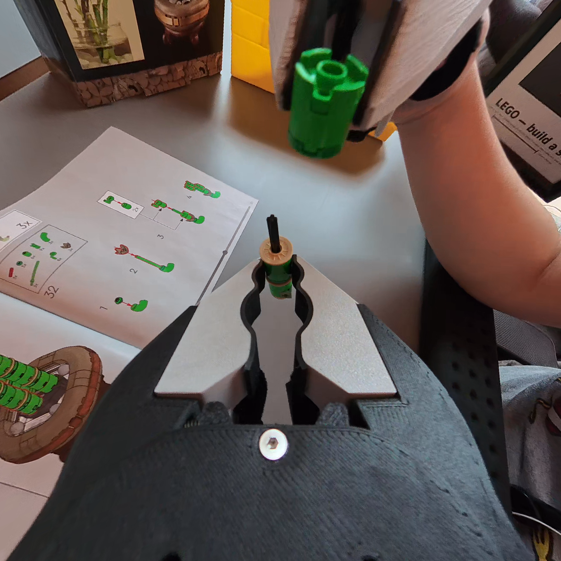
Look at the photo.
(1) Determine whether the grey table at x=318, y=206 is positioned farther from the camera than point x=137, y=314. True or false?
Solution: True
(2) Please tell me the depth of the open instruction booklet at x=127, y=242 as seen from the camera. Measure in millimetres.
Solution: Roughly 215 millimetres from the viewpoint.
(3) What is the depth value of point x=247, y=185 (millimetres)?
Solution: Around 283 millimetres.
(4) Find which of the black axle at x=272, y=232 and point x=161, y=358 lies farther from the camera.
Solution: The black axle at x=272, y=232 is the farther one.
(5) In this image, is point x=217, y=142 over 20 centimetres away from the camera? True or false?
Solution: True
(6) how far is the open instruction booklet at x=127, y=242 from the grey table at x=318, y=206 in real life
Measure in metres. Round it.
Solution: My estimate is 0.22 metres.
